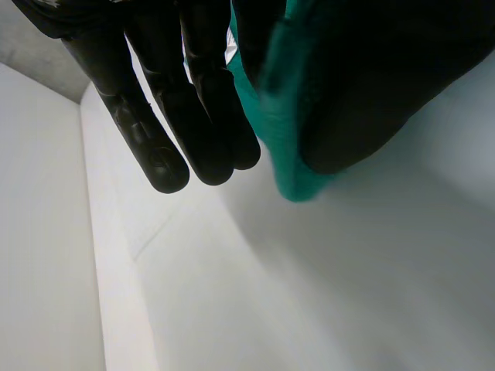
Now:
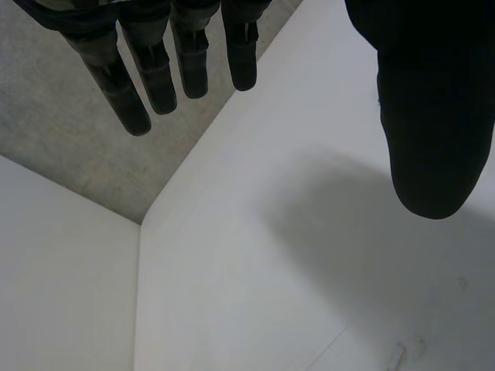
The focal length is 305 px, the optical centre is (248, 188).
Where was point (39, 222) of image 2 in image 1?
out of view
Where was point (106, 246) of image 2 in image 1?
[46, 116]
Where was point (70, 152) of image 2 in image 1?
out of view
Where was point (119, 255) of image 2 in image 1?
[61, 126]
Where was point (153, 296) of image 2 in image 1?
[101, 154]
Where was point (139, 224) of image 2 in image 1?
[77, 104]
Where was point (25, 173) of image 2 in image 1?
out of view
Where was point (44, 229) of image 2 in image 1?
out of view
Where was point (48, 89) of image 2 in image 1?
out of view
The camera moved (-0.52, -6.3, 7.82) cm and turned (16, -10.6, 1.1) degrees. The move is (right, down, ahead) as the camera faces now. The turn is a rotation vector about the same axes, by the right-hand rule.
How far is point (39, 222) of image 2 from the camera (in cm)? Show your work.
Same point in image 1: out of view, so can't triangulate
Depth by eye ≈ 47.6 cm
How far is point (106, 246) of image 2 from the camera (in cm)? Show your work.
Same point in image 1: (46, 116)
Lens distortion: small
Corrected for the turn = (46, 116) rotated by (-16, 10.6, -1.1) degrees = (122, 208)
Disparity in y = 208 - 246 = -38 px
Pixels from centre = 208 - 188 = 20 px
Depth = (focal length × move down - pixels from centre × move ahead) / disparity = (305 × (-6.3) - 20 × 7.82) / (-38) = (-1921.5 - 156.4) / (-38) = -2077.9 / (-38) = 54.7 cm
